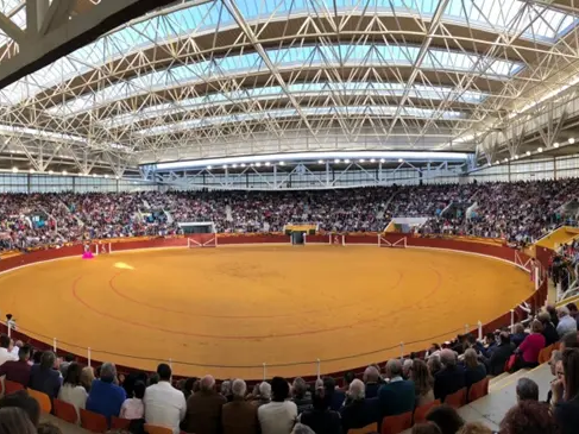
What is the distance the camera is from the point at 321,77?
30.8 metres

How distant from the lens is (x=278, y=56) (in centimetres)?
2541

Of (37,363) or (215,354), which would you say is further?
(215,354)

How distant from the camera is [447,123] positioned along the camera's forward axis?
141ft

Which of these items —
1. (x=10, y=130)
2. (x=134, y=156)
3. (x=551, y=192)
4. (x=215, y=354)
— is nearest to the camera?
(x=215, y=354)

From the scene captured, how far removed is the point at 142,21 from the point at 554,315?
19818mm

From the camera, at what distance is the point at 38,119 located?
32.1m

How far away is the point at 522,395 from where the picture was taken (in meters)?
4.92

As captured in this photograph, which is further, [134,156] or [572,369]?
[134,156]

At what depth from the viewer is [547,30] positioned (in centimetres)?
2161

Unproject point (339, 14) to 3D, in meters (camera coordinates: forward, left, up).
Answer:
(20.60, -2.42, 9.87)

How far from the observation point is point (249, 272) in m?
29.1

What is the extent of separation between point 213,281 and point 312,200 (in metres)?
34.8

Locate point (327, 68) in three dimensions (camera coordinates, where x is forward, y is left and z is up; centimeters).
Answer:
(2645, -236, 933)

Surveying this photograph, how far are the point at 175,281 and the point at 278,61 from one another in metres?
15.0

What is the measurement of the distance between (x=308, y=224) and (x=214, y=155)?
15227 millimetres

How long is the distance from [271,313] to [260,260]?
54.5ft

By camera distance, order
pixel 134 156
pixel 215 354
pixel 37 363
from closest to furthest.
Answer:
pixel 37 363, pixel 215 354, pixel 134 156

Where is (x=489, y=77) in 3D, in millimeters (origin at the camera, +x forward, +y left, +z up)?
(28562, -13236, 9245)

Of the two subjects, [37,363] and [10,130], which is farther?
[10,130]

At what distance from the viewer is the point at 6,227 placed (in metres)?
39.7

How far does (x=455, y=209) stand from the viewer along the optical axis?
4985cm

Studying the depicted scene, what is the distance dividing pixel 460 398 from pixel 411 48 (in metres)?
22.1
